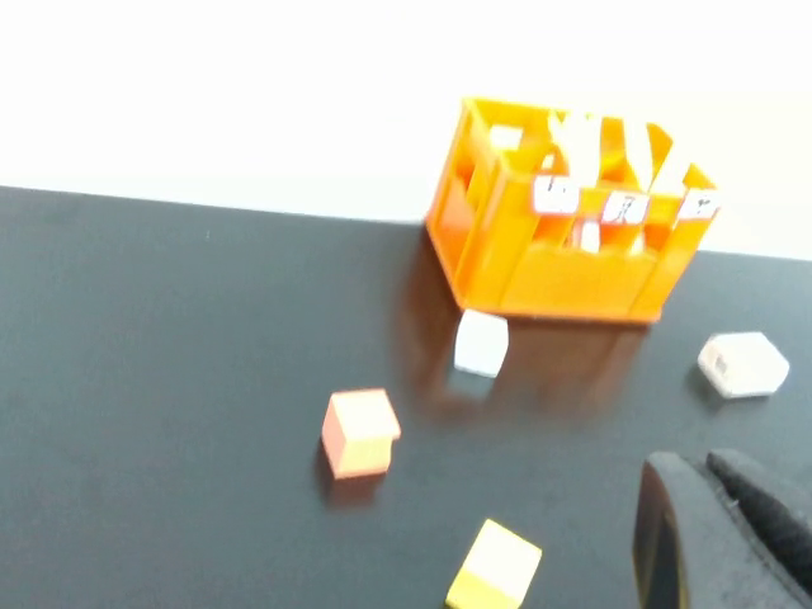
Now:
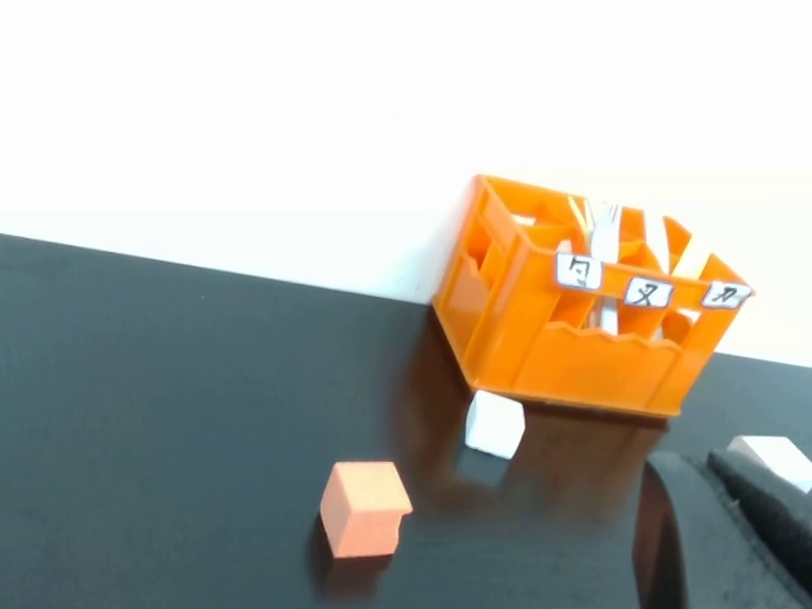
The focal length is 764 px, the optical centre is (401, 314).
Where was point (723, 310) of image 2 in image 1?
[698, 220]
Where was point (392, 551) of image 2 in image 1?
[386, 469]
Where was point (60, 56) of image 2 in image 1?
[44, 15]
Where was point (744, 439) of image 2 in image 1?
[719, 338]
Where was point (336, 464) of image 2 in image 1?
[333, 395]
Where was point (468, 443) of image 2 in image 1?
[458, 361]
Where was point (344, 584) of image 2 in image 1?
[345, 498]
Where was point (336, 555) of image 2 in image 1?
[336, 476]
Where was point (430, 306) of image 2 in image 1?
[424, 225]
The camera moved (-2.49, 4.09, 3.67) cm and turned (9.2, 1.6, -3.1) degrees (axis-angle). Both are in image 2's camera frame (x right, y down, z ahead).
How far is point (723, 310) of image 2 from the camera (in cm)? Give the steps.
Same point in image 1: (698, 220)
Lens distortion: small
With the camera's turn undone = (698, 220) rotated by (-9.2, -1.6, 3.1) degrees = (674, 359)
Parallax in x = 674 - 723 = -49 px
Pixels from centre = 674 - 401 = 273 px
Depth = (focal length * move right - pixels from centre * move ahead) / parallax = (764 * (-2.49) - 273 * 3.67) / (-49) = (-1902.36 - 1001.91) / (-49) = -2904.27 / (-49) = 59.3 cm
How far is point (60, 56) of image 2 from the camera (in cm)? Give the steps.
Same point in image 1: (44, 15)
Lens distortion: small
With the camera's turn undone = (44, 15) rotated by (-9.2, -1.6, 3.1) degrees = (49, 128)
Parallax in y = 128 - 56 = 72 px
Pixels from centre = 128 - 314 = -186 px
Depth = (focal length * move down - pixels from centre * move ahead) / parallax = (764 * 4.09 - (-186) * 3.67) / 72 = (3124.76 - (-682.62)) / 72 = 3807.38 / 72 = 52.9 cm
